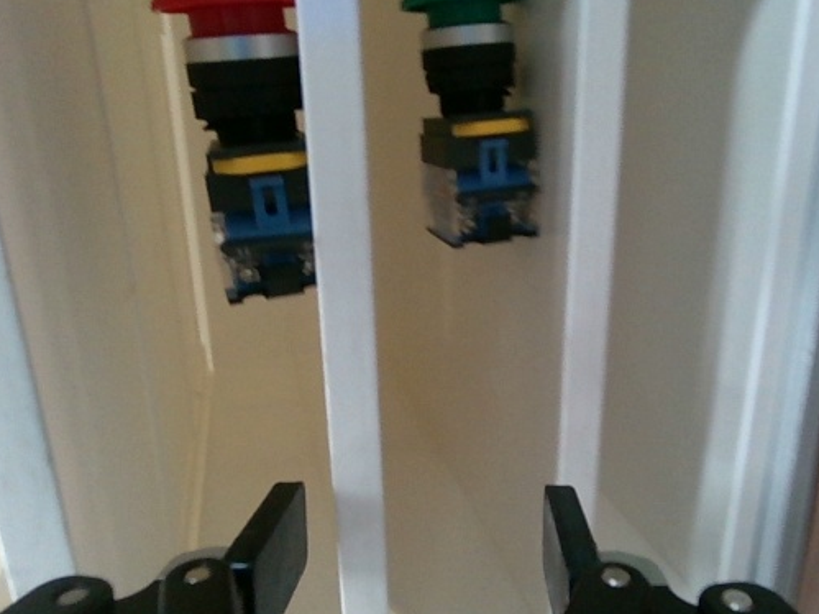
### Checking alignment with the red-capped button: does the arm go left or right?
left

